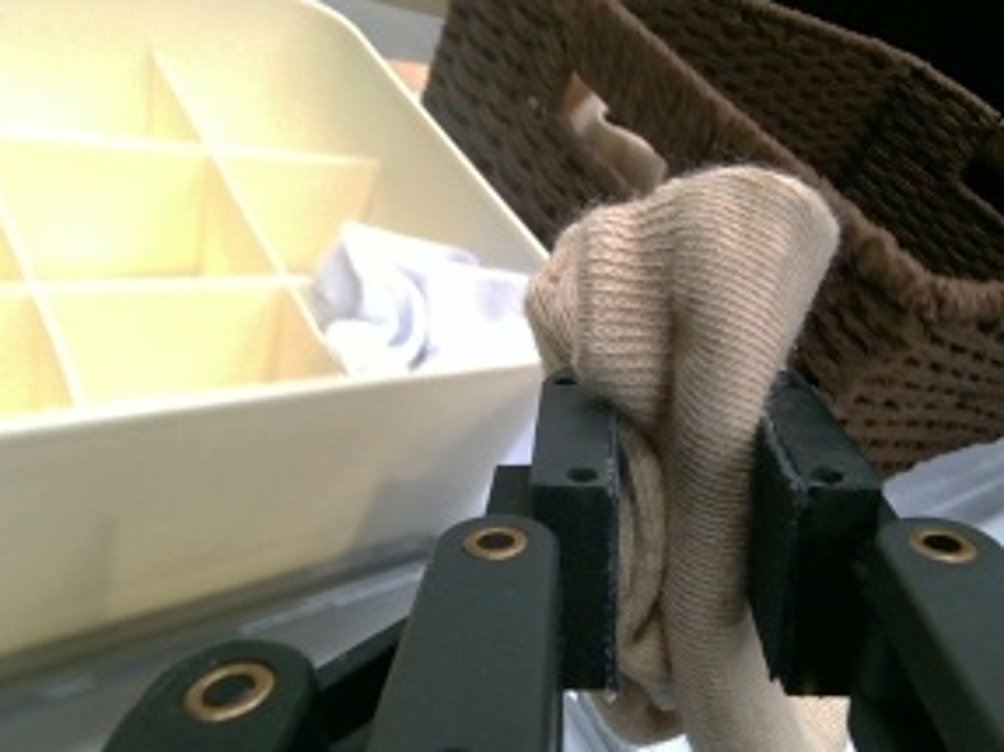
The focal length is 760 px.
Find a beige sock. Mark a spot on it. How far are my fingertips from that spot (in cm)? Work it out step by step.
Where the fingertips would meet: at (663, 460), depth ≈ 11.2 cm
Beige sock: at (673, 285), depth ≈ 9.2 cm
Ahead = object depth − fingertip depth = 9.2 − 11.2 = -2.0 cm
Right of the fingertips ≈ -0.1 cm
Down from the fingertips ≈ -2.2 cm
Straight-line distance = √(ahead² + right² + down²) = √((-2.0)² + (-0.1)² + (-2.2)²) = 3.0 cm
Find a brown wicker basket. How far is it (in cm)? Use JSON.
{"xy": [967, 215], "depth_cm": 53.8}
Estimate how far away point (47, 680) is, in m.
0.158
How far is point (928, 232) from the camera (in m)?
0.560
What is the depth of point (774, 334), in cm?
9.1
